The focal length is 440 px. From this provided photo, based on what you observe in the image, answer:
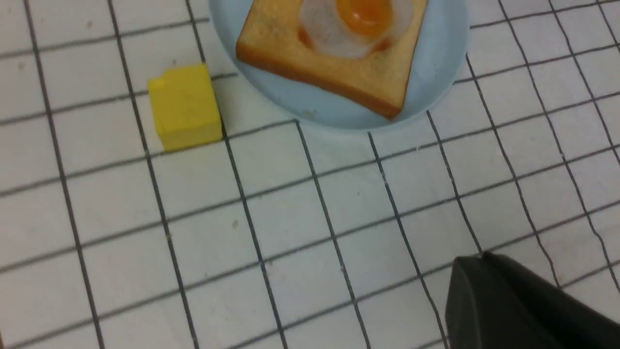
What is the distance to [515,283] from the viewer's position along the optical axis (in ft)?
0.33

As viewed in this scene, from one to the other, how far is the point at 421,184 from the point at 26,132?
9.74 inches

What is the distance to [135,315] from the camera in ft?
0.81

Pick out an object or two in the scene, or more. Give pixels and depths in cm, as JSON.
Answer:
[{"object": "plate", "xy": [436, 72], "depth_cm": 32.5}]

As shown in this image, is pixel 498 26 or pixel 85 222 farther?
pixel 498 26

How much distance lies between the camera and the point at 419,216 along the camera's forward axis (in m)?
0.29

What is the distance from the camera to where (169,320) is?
0.814ft

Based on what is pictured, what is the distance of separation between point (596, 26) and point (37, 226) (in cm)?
44.6

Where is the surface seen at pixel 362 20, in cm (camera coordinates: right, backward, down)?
(3.2, -28.1, -10.2)

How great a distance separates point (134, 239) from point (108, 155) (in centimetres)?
5.3

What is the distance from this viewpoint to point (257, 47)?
0.28m

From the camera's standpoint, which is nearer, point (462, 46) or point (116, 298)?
point (116, 298)

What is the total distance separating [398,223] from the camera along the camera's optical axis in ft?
0.95

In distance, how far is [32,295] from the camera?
0.781ft

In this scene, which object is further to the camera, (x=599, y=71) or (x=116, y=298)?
(x=599, y=71)

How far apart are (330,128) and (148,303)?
152mm

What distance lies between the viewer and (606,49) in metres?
0.37

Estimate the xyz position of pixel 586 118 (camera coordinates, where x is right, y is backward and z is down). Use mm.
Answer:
(214, -344, -48)
